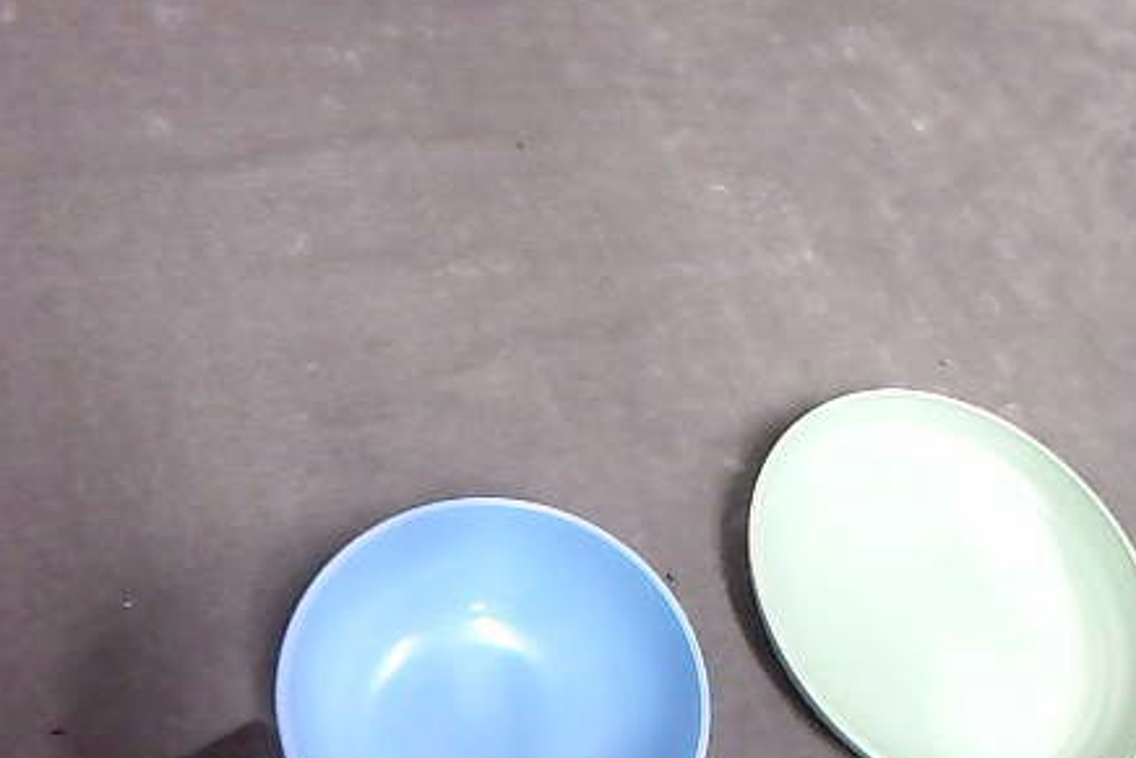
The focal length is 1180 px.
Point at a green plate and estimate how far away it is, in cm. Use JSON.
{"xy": [954, 600], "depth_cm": 52.2}
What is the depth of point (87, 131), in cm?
49.5
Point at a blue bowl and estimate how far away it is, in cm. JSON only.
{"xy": [491, 691], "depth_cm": 42.0}
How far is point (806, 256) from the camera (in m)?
0.618
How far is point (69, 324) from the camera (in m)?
0.444
